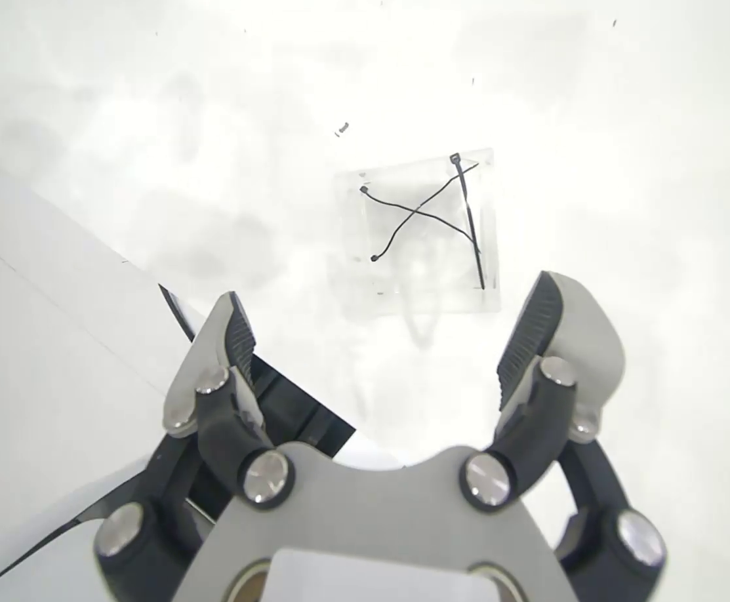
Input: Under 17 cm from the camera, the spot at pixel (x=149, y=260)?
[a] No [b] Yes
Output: a
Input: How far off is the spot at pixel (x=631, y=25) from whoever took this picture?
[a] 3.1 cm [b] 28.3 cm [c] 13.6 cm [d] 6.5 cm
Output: c
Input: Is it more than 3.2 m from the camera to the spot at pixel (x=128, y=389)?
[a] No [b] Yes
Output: a
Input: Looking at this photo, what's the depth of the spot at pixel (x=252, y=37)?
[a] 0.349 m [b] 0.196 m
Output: b
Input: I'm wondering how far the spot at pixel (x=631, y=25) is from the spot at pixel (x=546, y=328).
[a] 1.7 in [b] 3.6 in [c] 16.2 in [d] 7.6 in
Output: d
